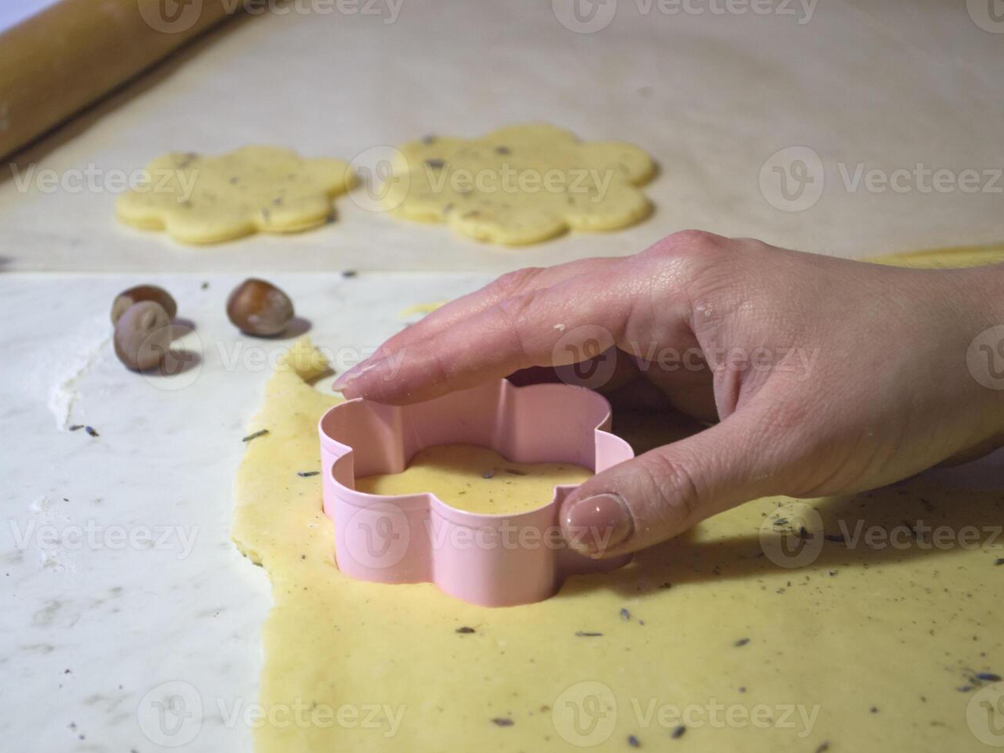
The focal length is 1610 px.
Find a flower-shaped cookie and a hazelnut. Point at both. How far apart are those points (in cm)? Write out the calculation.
Flower-shaped cookie: at (521, 183), depth ~ 56.6 cm
Hazelnut: at (143, 336), depth ~ 44.6 cm
Gap across the image ~ 12.5 cm
Depth gap = 56.6 - 44.6 = 12.0 cm
Distance = sqrt(gap across the image**2 + depth gap**2) = sqrt(12.5**2 + 12.0**2) = 17.3 cm
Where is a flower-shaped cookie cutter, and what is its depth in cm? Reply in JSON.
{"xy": [452, 529], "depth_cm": 33.6}
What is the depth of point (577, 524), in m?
0.326
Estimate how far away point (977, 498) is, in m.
0.366
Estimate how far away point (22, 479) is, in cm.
40.0
